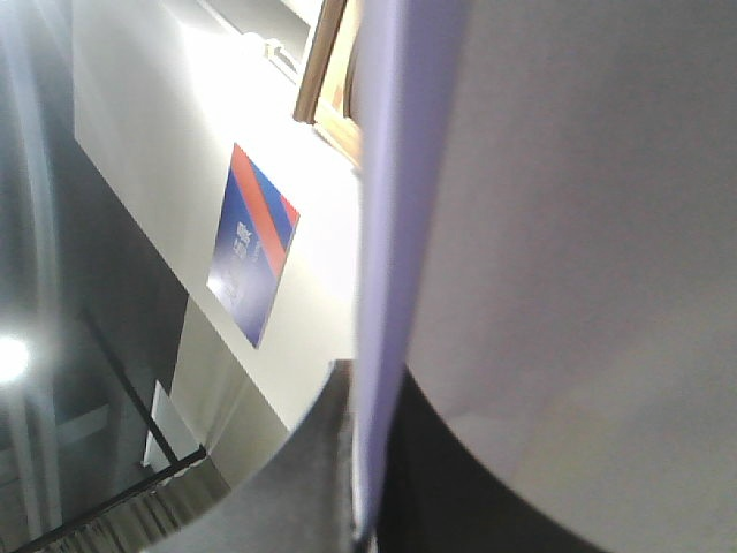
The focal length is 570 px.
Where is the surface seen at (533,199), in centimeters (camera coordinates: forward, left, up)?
(24.4, -7.3, 2.4)

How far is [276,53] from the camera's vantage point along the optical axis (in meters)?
1.414

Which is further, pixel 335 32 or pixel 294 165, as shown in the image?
pixel 294 165

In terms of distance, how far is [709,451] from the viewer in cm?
28.1

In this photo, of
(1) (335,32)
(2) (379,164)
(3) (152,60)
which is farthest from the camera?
(3) (152,60)

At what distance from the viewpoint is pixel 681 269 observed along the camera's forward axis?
0.235 meters

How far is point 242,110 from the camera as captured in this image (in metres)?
1.491

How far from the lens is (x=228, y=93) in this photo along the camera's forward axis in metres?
1.516

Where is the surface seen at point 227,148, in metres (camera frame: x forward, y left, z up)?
(1.588, 0.378, 0.303)

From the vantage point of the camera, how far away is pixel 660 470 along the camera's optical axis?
30.0cm

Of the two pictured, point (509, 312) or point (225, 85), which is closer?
point (509, 312)

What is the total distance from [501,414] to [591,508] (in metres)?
0.090

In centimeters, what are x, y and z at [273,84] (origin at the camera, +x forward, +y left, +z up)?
(139.6, 22.0, 42.1)

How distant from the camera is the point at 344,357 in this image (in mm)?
1462

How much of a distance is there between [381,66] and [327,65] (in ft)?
3.959

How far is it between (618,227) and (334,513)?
207 mm

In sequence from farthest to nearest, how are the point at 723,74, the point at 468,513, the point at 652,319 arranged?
the point at 652,319 > the point at 723,74 > the point at 468,513

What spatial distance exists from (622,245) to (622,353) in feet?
0.177

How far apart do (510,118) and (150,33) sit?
1753mm

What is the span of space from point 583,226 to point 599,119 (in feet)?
0.147

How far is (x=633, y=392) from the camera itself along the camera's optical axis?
273mm

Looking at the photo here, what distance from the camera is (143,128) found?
1.918 metres

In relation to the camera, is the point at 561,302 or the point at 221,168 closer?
the point at 561,302
